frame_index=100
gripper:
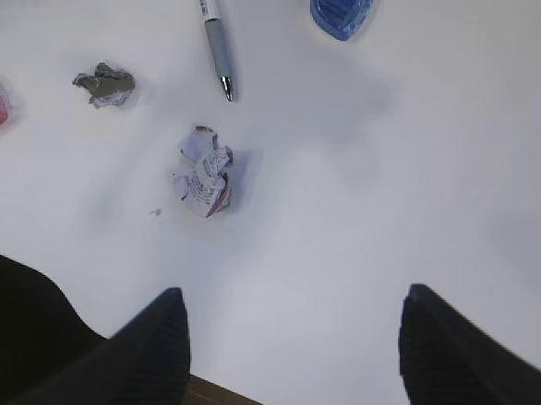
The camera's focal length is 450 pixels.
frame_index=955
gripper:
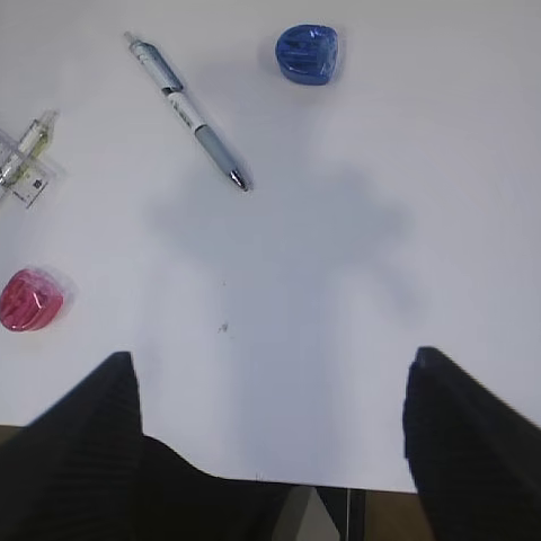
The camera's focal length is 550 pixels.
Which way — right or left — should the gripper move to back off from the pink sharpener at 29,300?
right
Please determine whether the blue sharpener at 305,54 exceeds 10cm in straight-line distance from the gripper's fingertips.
yes
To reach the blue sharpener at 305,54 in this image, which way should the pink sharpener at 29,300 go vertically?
up
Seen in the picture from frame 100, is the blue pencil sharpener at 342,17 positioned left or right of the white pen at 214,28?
right
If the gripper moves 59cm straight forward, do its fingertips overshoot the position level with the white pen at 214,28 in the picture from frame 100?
yes
